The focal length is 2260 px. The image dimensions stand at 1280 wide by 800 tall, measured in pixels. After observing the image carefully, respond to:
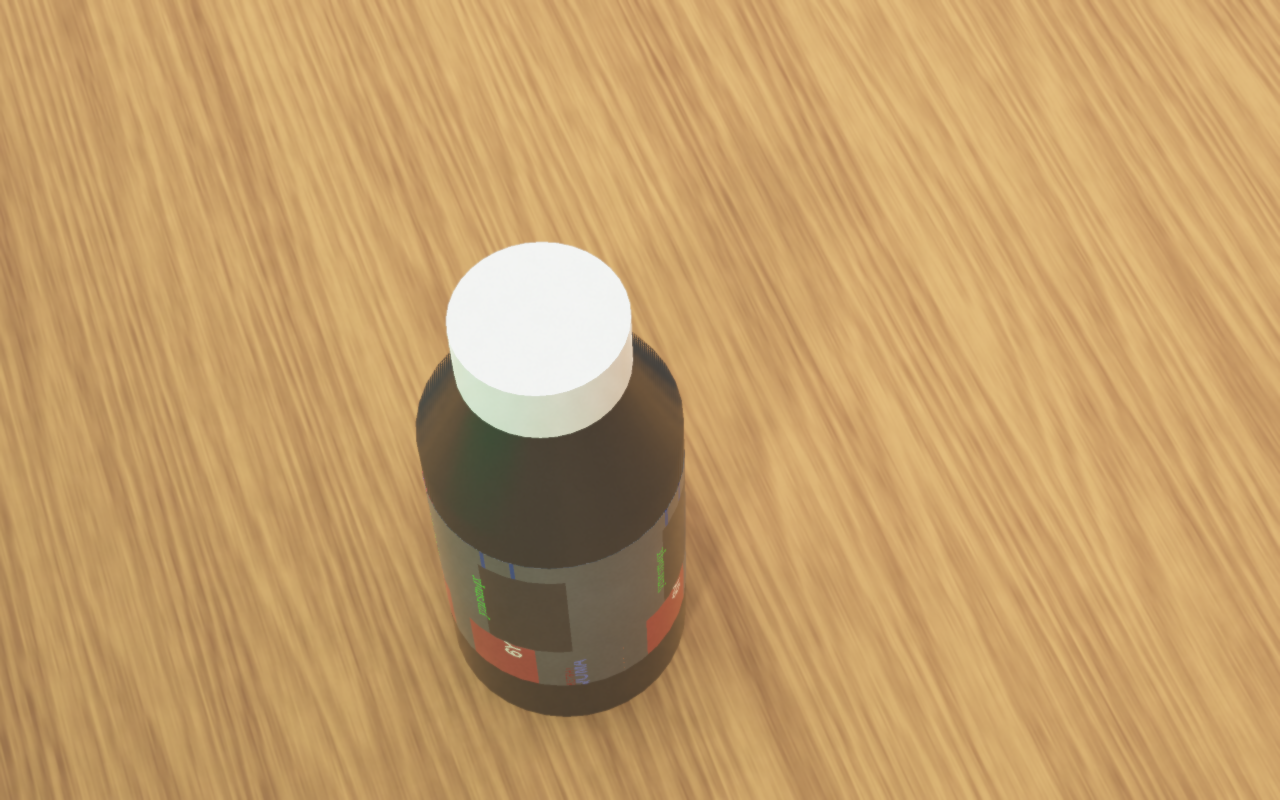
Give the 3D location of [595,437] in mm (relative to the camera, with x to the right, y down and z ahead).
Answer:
(-7, 6, 375)

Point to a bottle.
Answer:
(556, 484)

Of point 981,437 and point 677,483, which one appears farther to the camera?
point 981,437

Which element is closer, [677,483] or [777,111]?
[677,483]

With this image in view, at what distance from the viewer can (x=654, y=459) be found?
15.16 inches

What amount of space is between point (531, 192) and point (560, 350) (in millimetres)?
155

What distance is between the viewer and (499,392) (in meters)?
0.361

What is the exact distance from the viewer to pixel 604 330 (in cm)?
36.6

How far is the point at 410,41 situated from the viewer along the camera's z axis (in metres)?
0.538

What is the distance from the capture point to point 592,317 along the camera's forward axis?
367 mm

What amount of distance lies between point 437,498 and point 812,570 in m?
0.100

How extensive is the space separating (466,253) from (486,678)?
106 millimetres

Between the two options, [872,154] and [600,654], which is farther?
[872,154]

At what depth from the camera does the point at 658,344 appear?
0.491 m

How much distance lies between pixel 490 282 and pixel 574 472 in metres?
0.035

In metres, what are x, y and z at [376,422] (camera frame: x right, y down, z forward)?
(-0.056, 0.005, 0.482)

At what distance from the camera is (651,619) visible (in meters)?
0.425

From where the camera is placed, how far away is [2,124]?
0.527m
